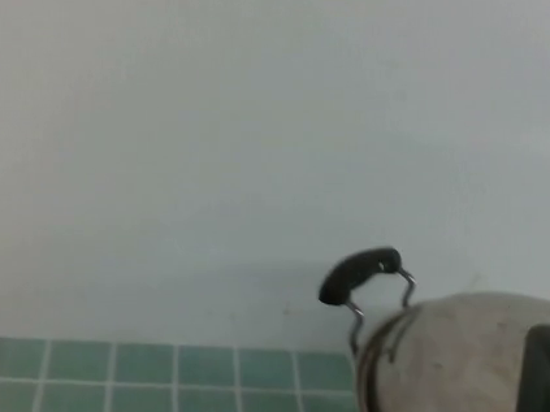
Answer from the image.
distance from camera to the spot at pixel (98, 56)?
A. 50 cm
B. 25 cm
A. 50 cm

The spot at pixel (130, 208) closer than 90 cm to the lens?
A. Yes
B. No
A. Yes

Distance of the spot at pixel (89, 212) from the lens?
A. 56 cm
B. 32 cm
A. 56 cm

